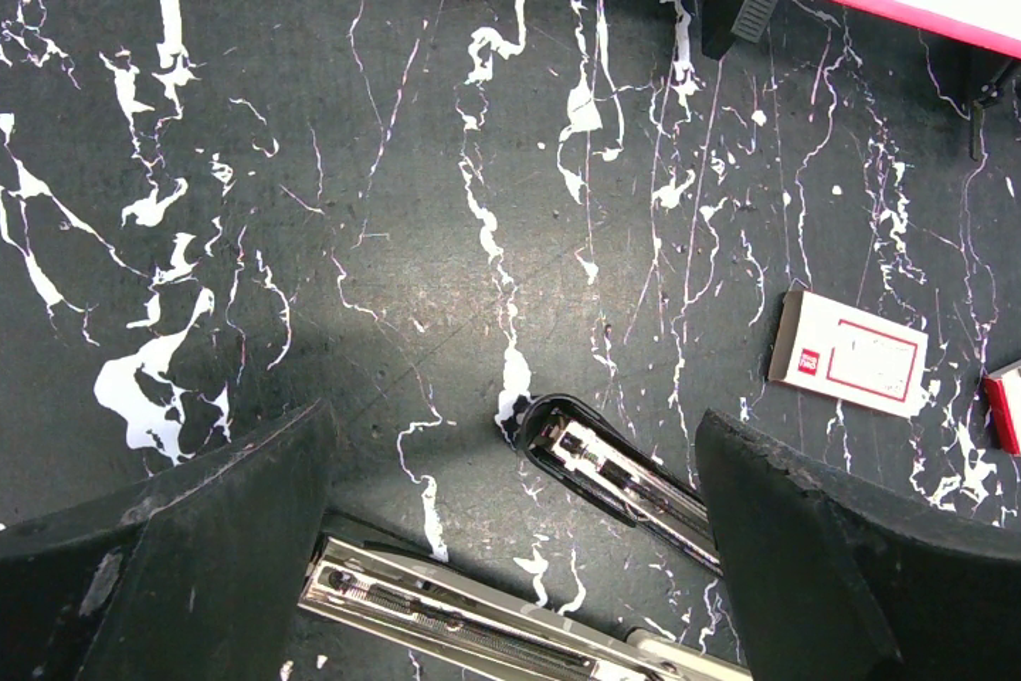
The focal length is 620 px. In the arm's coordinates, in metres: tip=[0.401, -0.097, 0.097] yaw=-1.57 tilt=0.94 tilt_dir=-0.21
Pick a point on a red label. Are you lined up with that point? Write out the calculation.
Red label: at (809, 361)
Where the gripper would land if it went straight down: (455, 401)
Error right in the picture ≈ 0.145 m
Error up in the picture ≈ 0.015 m
Picture right, in the arm's axes = (cos(yaw), sin(yaw)) = (cos(-1.57), sin(-1.57)) = (0.001, -1.000)
Picture up, in the arm's axes = (-sin(yaw), cos(yaw)) = (1.000, 0.001)
Move = error right * picture right + error up * picture up = 0.145 * (0.001, -1.000) + 0.015 * (1.000, 0.001) = (0.015, -0.145) m
Goal = tip + move = (0.401, -0.097) + (0.015, -0.145) = (0.416, -0.242) m
Length of the move = sqrt(0.015^2 + (-0.145)^2) = 0.146 m
Lined up (within 0.02 m)? 0.146 >= 0.02, so no
